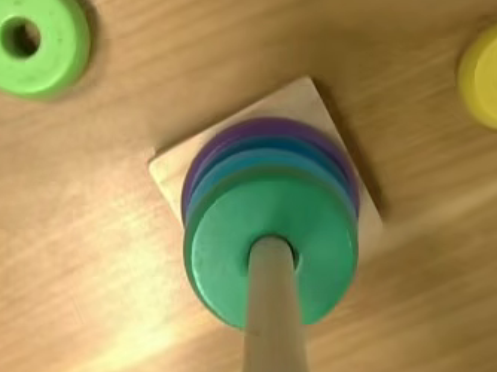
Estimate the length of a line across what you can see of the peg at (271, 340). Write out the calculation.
True span ≈ 1.3 cm
Edges: (244, 340), (304, 340)
Span in the image = 304 − 244 = 60 px
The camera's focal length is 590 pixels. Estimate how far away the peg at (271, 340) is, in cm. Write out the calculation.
Depth = focal length × true span / span in the image = 590 × 1.3 / 60 = 12.8 cm
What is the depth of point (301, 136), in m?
0.238
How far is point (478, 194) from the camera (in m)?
0.290
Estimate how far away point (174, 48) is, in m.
0.270
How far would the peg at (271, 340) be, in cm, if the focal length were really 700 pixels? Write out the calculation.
Depth = focal length × true span / span in the image = 700 × 1.3 / 60 = 15.2 cm
